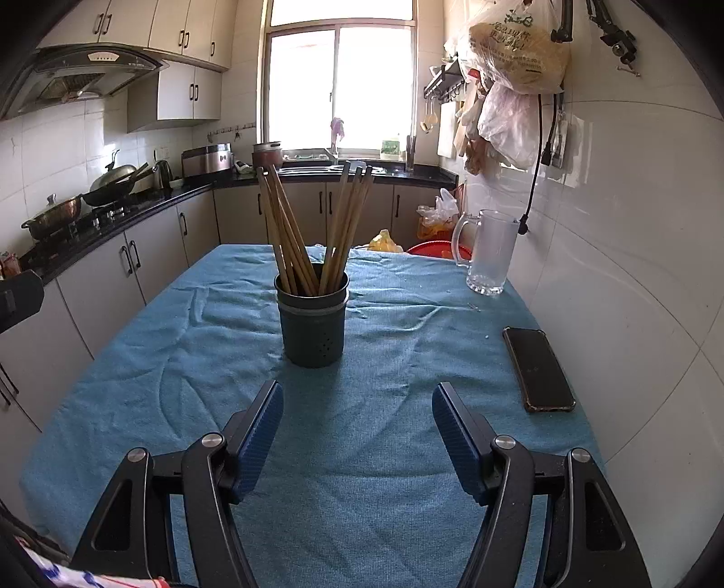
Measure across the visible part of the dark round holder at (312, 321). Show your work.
Actual size ≈ 7.1 cm
Opposite edges: (280, 322), (344, 320)
Apparent size = √((344 - 280)² + (322 - 320)²) = 64 px
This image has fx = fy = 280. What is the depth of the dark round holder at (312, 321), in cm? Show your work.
Distance from the camera = focal length · actual size / apparent size = 280 · 7.1 / 64 = 31.1 cm
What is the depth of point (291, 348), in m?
0.318
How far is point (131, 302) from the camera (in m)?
0.912
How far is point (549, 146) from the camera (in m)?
0.446
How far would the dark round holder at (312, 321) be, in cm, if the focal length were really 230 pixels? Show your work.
Distance from the camera = focal length · actual size / apparent size = 230 · 7.1 / 64 = 25.5 cm
